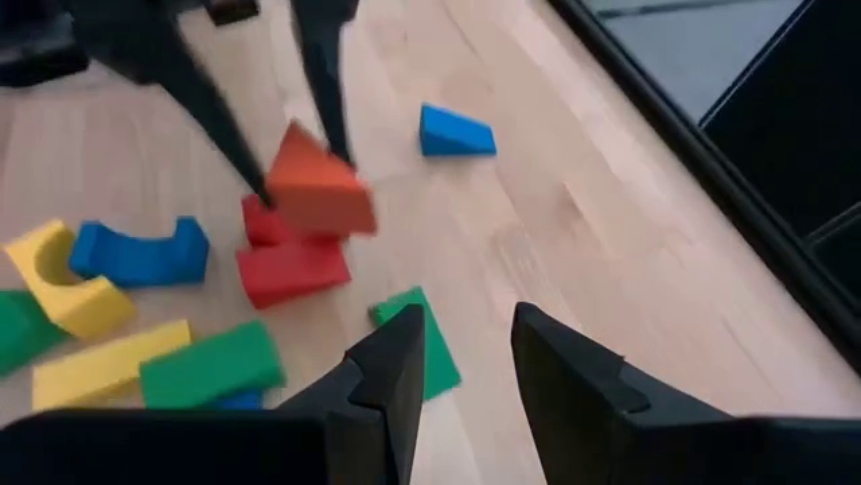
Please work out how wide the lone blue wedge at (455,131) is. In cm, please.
3.4 centimeters
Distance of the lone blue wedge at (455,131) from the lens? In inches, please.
13.0 inches
